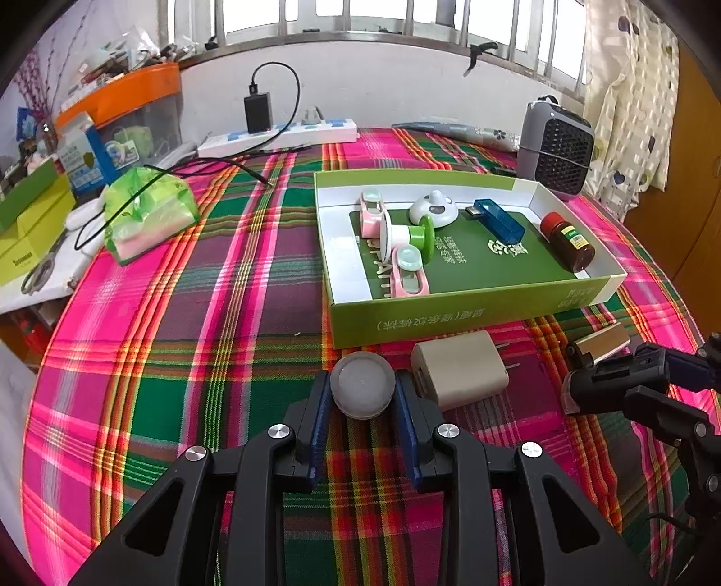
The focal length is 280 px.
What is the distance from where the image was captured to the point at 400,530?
86 mm

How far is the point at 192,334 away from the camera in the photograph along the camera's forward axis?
0.477 feet

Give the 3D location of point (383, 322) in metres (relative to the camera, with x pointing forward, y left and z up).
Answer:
(0.129, -0.011, -0.007)

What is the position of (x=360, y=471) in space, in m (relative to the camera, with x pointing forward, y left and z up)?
(0.104, 0.000, -0.070)

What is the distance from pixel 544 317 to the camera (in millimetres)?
160

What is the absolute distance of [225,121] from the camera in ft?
1.591

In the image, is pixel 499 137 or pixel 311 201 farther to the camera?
pixel 499 137

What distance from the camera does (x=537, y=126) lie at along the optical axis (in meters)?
0.230

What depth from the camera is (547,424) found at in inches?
4.48

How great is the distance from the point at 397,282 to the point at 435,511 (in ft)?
0.375

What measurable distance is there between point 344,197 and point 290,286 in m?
0.102

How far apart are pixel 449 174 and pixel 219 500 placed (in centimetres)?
27.1

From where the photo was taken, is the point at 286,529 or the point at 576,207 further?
the point at 576,207

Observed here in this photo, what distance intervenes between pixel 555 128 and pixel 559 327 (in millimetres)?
260

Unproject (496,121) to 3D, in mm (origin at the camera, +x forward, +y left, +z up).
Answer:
(541, -358, 482)

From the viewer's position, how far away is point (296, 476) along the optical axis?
0.213 feet

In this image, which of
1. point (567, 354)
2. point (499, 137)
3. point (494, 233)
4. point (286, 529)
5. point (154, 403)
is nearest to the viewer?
point (286, 529)

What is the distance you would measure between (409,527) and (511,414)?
0.075 metres

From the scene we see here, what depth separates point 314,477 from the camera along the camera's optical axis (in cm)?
6.7

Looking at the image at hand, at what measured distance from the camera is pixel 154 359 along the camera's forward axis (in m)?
0.133

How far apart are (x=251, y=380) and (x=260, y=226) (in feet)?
0.448

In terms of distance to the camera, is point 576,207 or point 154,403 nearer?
point 154,403

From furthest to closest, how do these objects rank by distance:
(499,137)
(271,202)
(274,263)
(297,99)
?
1. (297,99)
2. (499,137)
3. (271,202)
4. (274,263)
